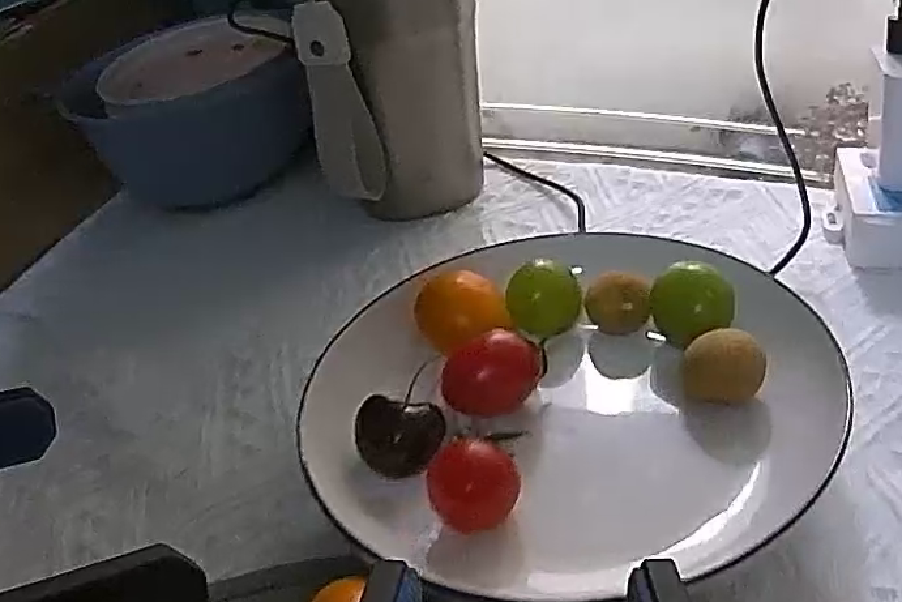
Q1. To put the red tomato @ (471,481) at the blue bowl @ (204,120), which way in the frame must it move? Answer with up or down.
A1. up

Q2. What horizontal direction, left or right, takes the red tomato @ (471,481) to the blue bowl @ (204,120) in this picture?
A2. left

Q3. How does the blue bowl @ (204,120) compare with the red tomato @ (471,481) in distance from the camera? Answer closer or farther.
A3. farther

